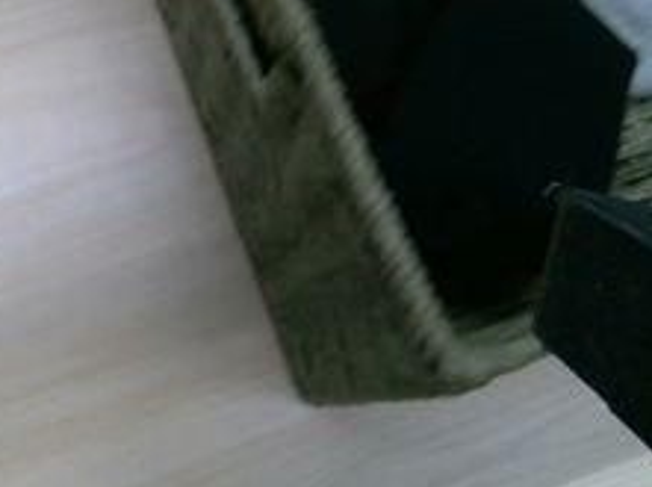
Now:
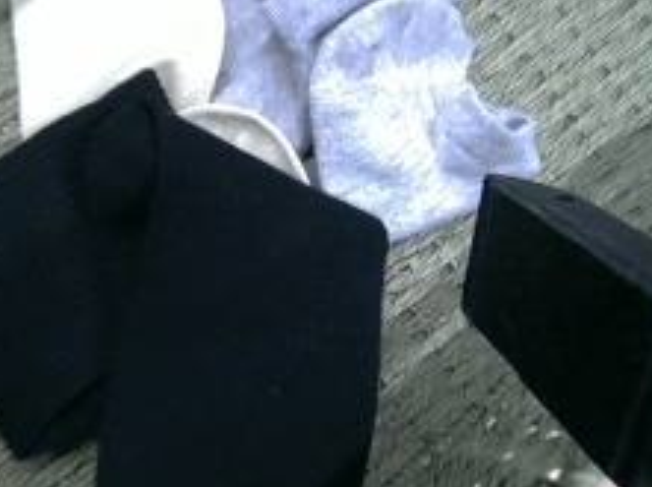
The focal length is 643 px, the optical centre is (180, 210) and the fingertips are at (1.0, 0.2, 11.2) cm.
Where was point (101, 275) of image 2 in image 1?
[406, 12]
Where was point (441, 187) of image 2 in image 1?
out of view
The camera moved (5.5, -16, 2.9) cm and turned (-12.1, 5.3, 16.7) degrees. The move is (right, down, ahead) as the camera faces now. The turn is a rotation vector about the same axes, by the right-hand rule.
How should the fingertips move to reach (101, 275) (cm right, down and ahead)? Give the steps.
Same point in image 1: (406, 12)
Lens distortion: small
Without the rotation = (406, 12) rotated by (12.1, -5.3, -16.7) degrees = (270, -196)
Parallax in y = -196 - 275 = -471 px
Pixels from centre = -196 - 210 = -406 px
Depth = (focal length * move down - pixels from centre * move ahead) / parallax = (643 * (-16) - (-406) * 2.9) / (-471) = (-10288 - (-1177.4)) / (-471) = -9110.6 / (-471) = 19.3 cm
Right of the camera = (x - centre x) * depth / focal length = (101 - 180) * 19.3 / 643 = -2.4 cm
Down from the camera = (y - centre y) * depth / focal length = (275 - 210) * 19.3 / 643 = 2.0 cm
Offset = (right, down, depth) - fingertips = (-2.4, 2.0, 19.3) - (1.0, 0.2, 11.2) = (-3.4, 1.8, 8.1) cm
If I closed now, would that point be between the fingertips? no
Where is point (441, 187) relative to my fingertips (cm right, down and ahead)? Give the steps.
Same point in image 1: out of view, so can't triangulate
Depth by eye: about 22.1 cm
Right of the camera = (x - centre x) * depth / focal length = (441 - 180) * 22.1 / 643 = 9.0 cm
Down from the camera = (y - centre y) * depth / focal length = (187 - 210) * 22.1 / 643 = -0.8 cm
Offset = (right, down, depth) - fingertips = (9.0, -0.8, 22.1) - (1.0, 0.2, 11.2) = (8.0, -1.0, 10.9) cm
If I closed now, would that point be between the fingertips? no
